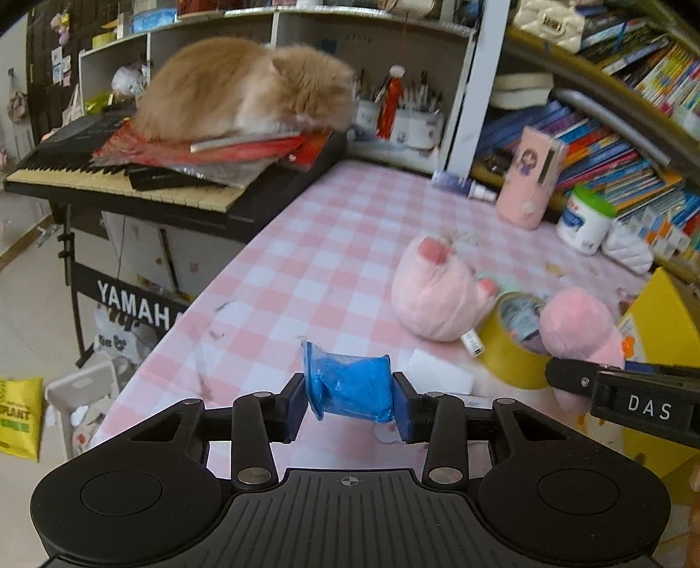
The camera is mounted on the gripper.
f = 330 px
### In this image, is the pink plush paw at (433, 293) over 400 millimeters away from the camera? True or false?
False

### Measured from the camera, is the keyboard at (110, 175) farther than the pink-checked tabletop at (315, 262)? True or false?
True

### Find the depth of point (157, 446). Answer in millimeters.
Depth: 64 millimeters.

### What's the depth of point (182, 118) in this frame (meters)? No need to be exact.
It's about 0.41 meters away.

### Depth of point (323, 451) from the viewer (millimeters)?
Point (323, 451) sits about 203 millimeters away.

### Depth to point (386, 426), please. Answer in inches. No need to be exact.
Point (386, 426) sits about 9 inches away.

